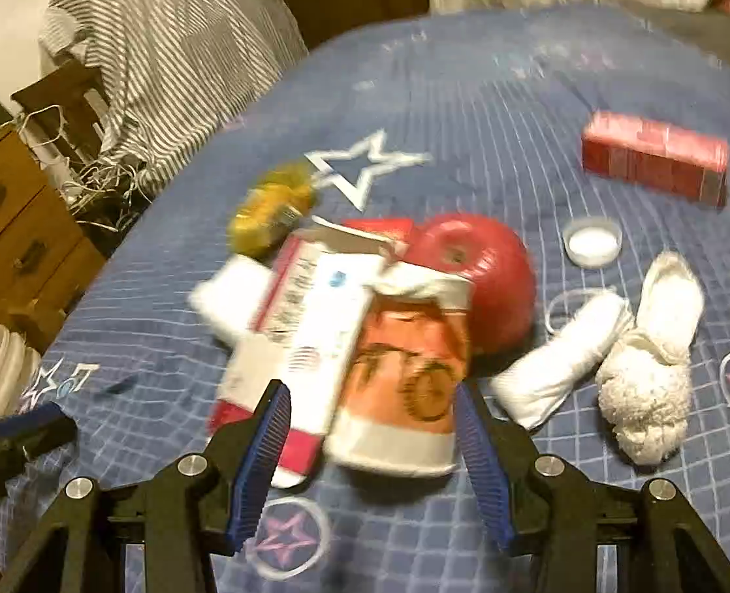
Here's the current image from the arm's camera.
- Find the depth of point x=623, y=406. No need to be exact.
- Estimated at 13 centimetres.
- What's the 3D distance point x=416, y=250 to point x=623, y=406? No need to be exact.
- roughly 12 centimetres
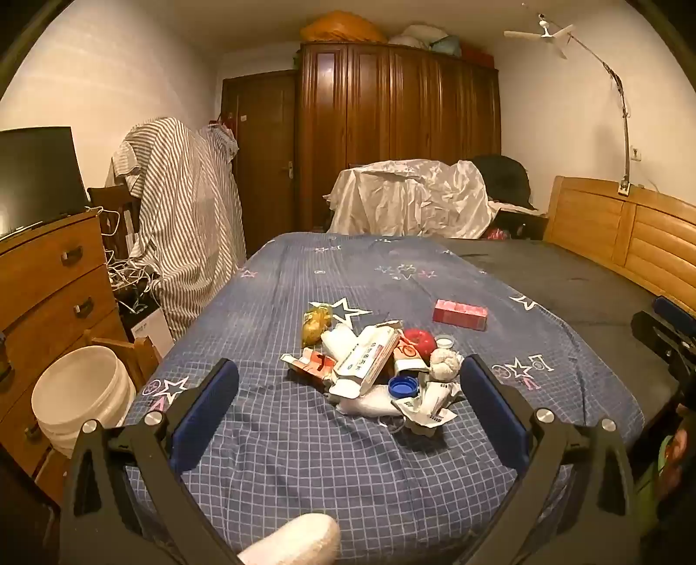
- Find the depth of point x=147, y=258. No need to be exact.
- Estimated at 100 centimetres.
- What's the 3D distance point x=239, y=249 to point x=147, y=258? No need to be exact.
- roughly 110 centimetres
